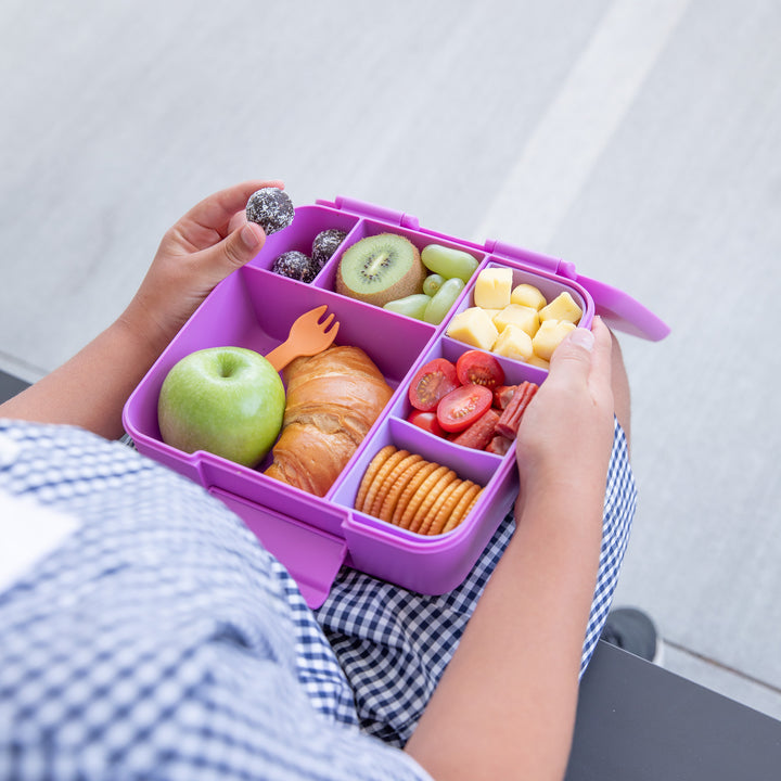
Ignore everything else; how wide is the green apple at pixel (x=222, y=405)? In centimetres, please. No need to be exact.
7 centimetres
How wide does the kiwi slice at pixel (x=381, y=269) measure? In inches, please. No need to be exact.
2 inches
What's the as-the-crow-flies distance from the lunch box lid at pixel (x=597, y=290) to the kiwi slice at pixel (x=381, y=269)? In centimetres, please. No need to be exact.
13 centimetres
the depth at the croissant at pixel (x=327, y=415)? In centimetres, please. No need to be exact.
60 centimetres
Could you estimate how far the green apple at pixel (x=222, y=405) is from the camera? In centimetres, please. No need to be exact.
58 centimetres
